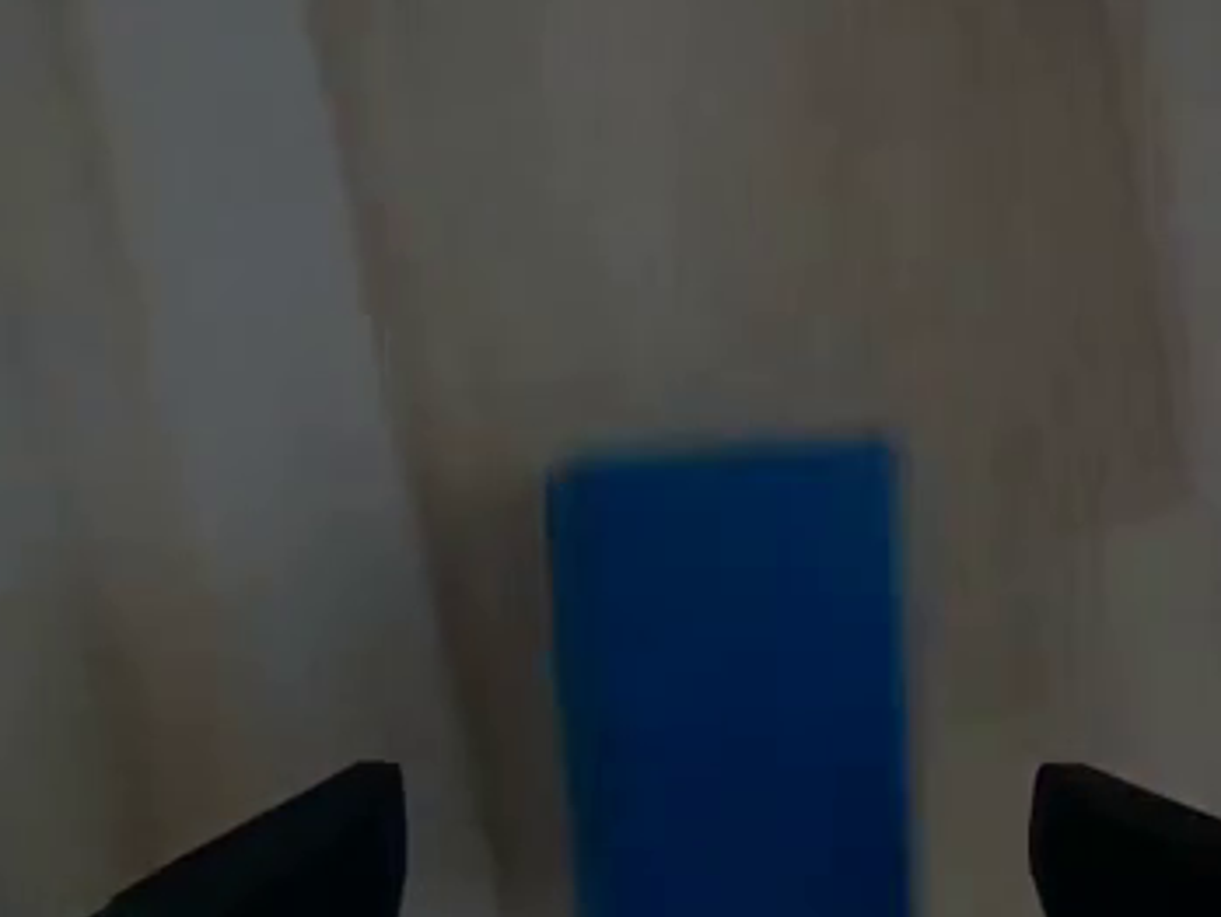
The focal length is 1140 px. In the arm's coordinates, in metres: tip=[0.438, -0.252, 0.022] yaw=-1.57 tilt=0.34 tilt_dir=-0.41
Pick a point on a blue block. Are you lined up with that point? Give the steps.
Blue block: pixel (739, 768)
Where the gripper would land: (728, 808)
Offset right in the image ≈ -0.003 m
Offset up in the image ≈ 0.007 m
Image right, in the arm's axes = (cos(yaw), sin(yaw)) = (cos(-1.57), sin(-1.57)) = (0.001, -1.000)
Image up, in the arm's axes = (-sin(yaw), cos(yaw)) = (1.000, 0.001)
Move = offset right * image right + offset up * image up = -0.003 * (0.001, -1.000) + 0.007 * (1.000, 0.001) = (0.007, 0.003) m
Goal = tip + move = (0.438, -0.252) + (0.007, 0.003) = (0.445, -0.249) m
Distance to move = sqrt(0.007^2 + 0.003^2) = 0.008 m
Lined up (within 0.02 m)? 0.008 < 0.02, so yes
